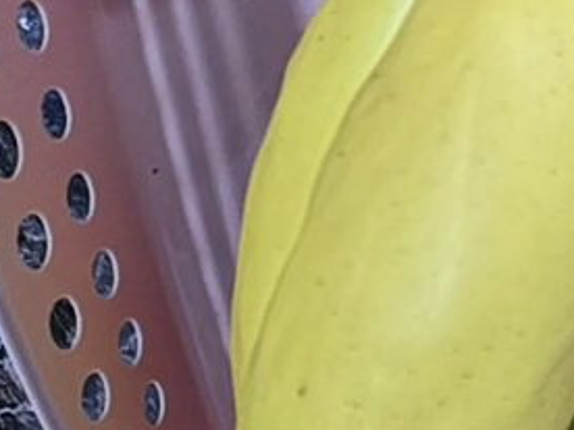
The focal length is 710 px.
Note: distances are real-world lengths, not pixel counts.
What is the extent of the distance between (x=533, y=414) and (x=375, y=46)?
38 millimetres

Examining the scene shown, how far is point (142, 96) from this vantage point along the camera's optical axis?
128 mm

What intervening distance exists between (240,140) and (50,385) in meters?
0.055

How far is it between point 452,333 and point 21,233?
0.069m

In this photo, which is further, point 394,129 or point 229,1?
point 229,1

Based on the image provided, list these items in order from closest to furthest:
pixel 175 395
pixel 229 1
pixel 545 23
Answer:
pixel 545 23 < pixel 229 1 < pixel 175 395

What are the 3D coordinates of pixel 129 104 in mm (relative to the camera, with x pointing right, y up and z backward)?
(-29, 20, -128)

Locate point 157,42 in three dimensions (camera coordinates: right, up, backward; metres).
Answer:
(-0.023, 0.031, -0.124)

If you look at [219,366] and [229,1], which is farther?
[219,366]

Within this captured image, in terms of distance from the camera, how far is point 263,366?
6.7cm

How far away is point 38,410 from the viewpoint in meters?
0.100

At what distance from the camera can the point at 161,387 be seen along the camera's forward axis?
5.28 inches

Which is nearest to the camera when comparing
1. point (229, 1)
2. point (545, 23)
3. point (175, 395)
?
point (545, 23)

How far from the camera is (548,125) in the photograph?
5.0cm

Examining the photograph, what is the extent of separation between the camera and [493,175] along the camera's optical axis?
51 mm

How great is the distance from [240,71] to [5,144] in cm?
4.5

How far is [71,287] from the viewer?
0.110 m

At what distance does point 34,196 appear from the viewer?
103mm

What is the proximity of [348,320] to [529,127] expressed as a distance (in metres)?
0.021

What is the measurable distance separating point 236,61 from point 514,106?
0.079m

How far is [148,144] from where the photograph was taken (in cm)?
13.1

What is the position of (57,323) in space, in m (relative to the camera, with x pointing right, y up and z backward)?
(-0.035, -0.016, -0.105)
